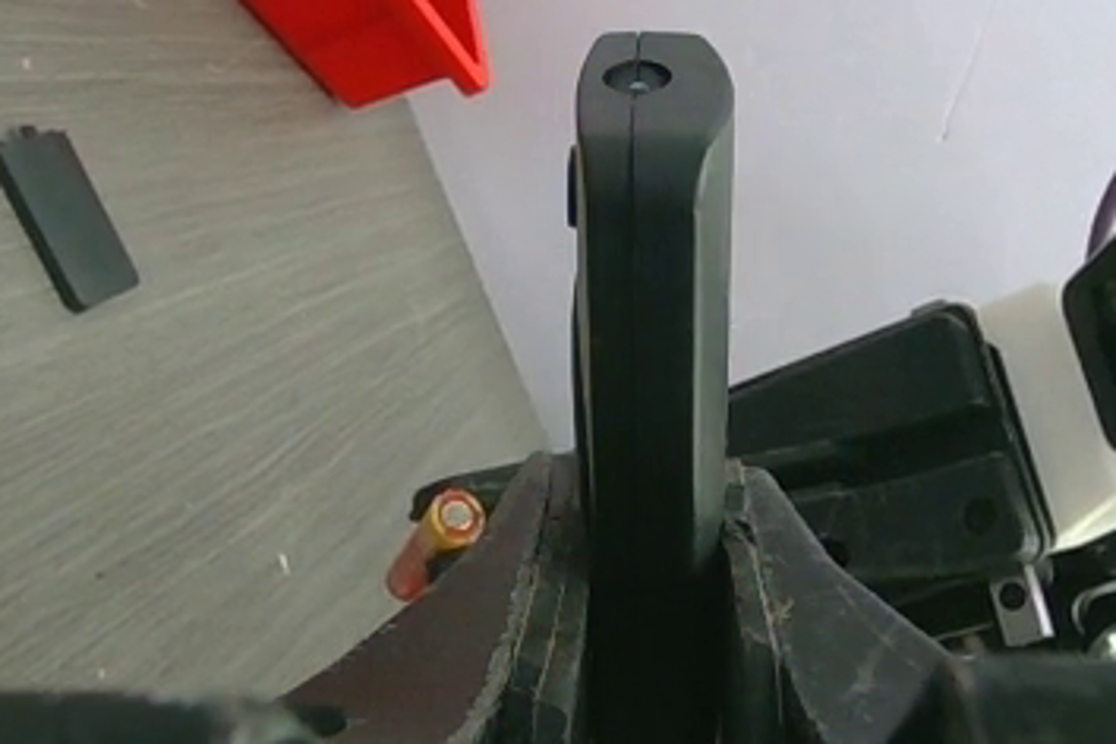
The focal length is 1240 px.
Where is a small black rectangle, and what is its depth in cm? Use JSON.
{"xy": [36, 168], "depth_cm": 38.6}
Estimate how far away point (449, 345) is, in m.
0.694
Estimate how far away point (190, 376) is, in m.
0.436
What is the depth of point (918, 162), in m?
0.799
